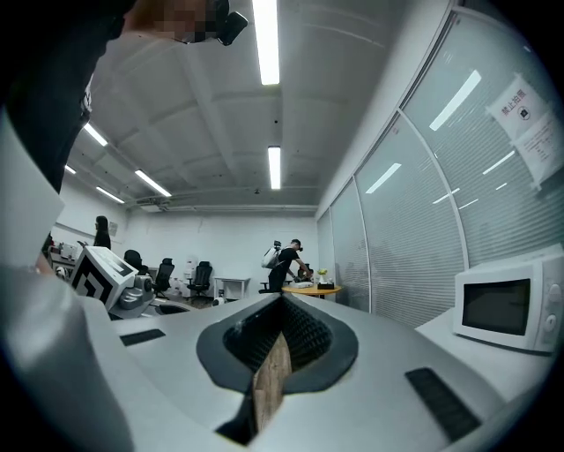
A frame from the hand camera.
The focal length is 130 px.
<question>How far would I have to move to get from the surface at <350, 282> to the surface at <232, 223> in a straight line?</question>
<answer>Somewhere around 3.34 m.</answer>
<question>Tell me how far it is between the surface at <185, 300> and the surface at <207, 156>.</question>
<answer>Around 3.77 m.</answer>
<question>I need the depth offset of the surface at <185, 300> relative to the surface at <350, 282>, please.</question>
<answer>Around 1.08 m deeper.</answer>
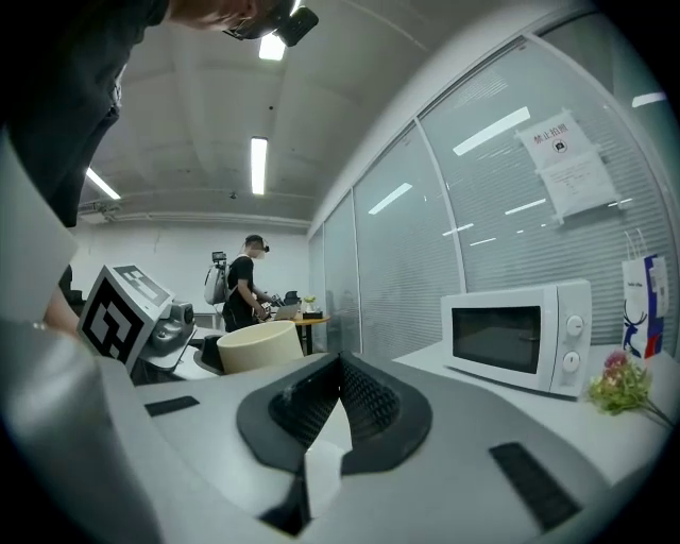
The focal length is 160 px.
<question>How far would I have to move to get from the surface at <394, 217> to the surface at <338, 313> in a straight line?</question>
<answer>Somewhere around 1.42 m.</answer>
<question>Tell me how far it is between the surface at <192, 298> and the surface at <289, 167>.</question>
<answer>Around 3.26 m.</answer>
<question>I need the depth offset of the surface at <268, 233> relative to the surface at <403, 357>, please.</question>
<answer>Around 2.80 m deeper.</answer>
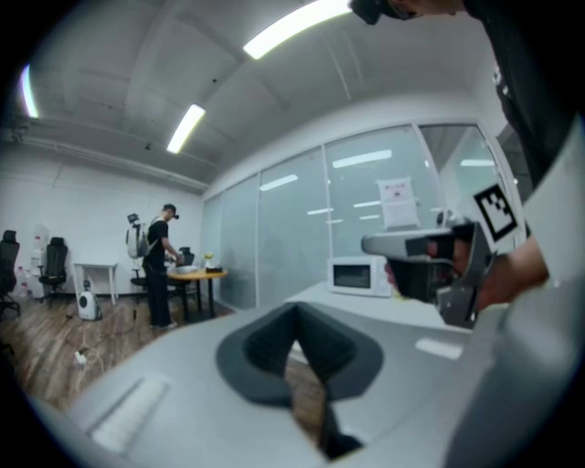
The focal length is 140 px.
<question>How far would I have to move to get from the surface at <318, 176> to the surface at <362, 135> in a straight line?</question>
<answer>Somewhere around 0.70 m.</answer>
<question>Tell me how far it is between the surface at <347, 207> and the surface at <239, 165>.</question>
<answer>Around 2.16 m.</answer>
<question>I need the depth offset of the surface at <178, 193> relative to the surface at <318, 176>, please.</question>
<answer>Around 1.16 m deeper.</answer>
